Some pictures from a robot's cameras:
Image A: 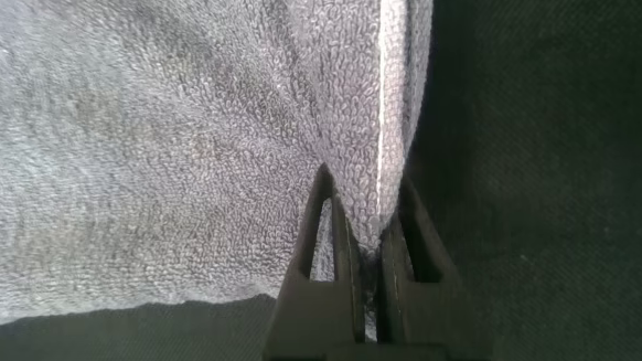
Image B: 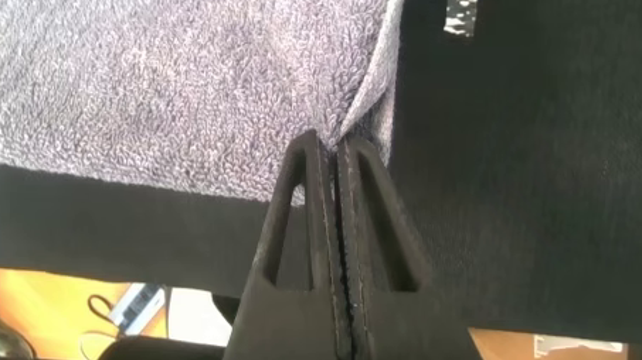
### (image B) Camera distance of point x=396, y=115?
around 24.4 centimetres

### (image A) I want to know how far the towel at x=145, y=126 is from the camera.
around 14.6 centimetres

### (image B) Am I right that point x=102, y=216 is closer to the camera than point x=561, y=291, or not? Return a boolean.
false

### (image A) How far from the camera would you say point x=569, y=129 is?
around 12.4 centimetres

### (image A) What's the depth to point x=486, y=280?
around 14.2 centimetres

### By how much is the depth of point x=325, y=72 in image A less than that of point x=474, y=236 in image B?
13.8 centimetres

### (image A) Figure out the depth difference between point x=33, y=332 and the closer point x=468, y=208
around 5.4 centimetres

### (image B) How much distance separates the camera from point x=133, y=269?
around 30.8 centimetres

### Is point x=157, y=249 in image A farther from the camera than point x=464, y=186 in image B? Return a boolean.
false

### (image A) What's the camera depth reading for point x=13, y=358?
around 19.8 centimetres

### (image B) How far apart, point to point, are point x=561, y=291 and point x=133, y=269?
around 26.0 centimetres

